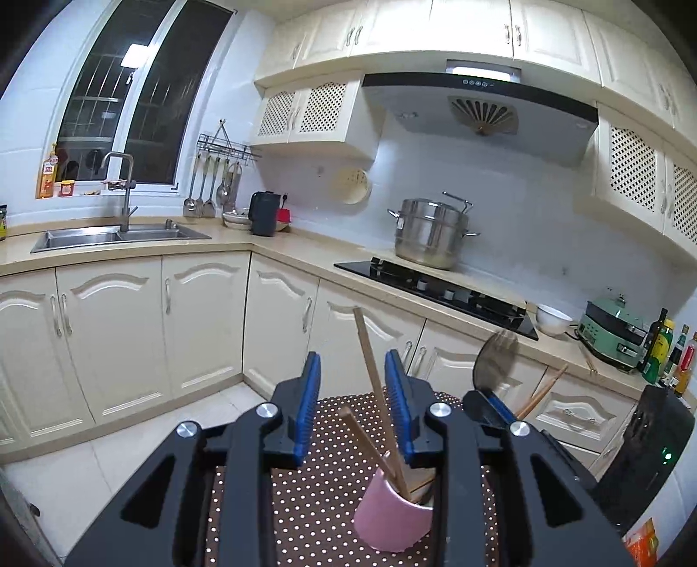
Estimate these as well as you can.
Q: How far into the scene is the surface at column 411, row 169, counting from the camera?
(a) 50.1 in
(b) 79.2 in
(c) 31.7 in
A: a
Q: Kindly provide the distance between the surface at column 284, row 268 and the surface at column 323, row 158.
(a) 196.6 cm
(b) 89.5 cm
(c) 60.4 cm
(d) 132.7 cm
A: b
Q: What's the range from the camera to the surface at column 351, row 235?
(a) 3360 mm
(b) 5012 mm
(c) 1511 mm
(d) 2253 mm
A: c
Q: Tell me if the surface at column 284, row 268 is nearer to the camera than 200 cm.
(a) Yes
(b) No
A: a
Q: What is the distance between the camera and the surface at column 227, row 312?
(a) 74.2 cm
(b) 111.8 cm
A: b
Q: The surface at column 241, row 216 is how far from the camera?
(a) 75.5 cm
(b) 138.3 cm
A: b
